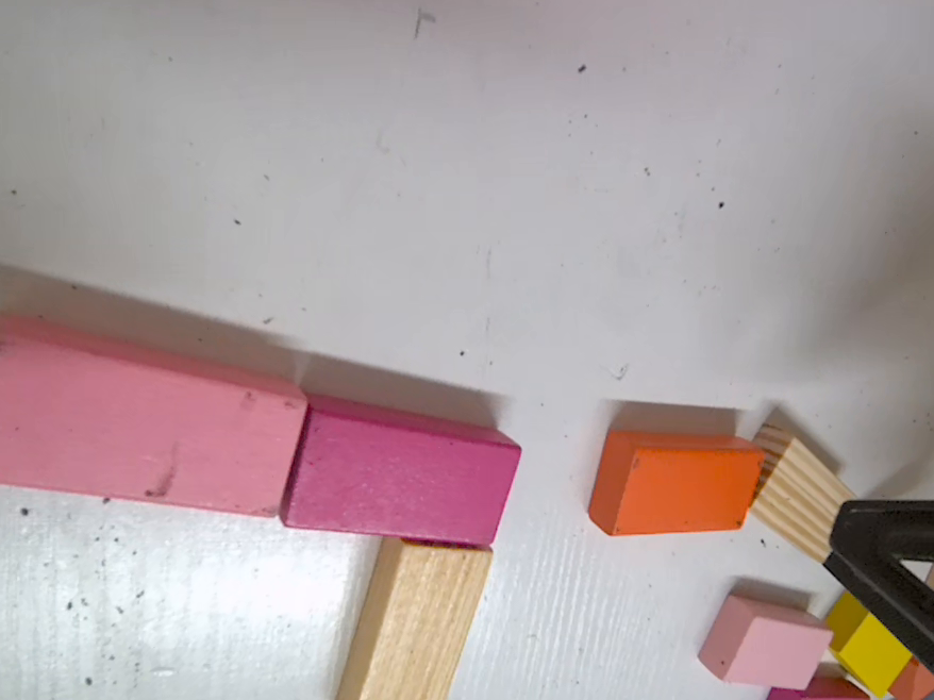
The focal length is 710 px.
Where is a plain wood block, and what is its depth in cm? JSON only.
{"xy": [429, 580], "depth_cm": 19.8}
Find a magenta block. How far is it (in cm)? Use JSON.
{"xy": [394, 473], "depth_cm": 17.9}
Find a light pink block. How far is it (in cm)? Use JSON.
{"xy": [762, 646], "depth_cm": 28.8}
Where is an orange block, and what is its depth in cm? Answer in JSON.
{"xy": [670, 482], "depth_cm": 23.0}
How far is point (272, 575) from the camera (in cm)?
18.9
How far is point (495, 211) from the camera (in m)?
0.184
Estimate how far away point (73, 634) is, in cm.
16.9
